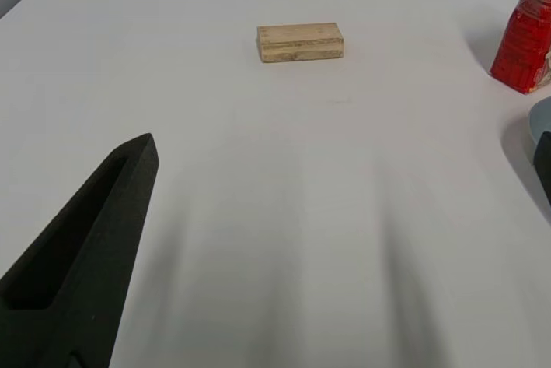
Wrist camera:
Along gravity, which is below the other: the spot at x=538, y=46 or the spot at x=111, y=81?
the spot at x=111, y=81
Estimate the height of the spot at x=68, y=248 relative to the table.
11.5 centimetres
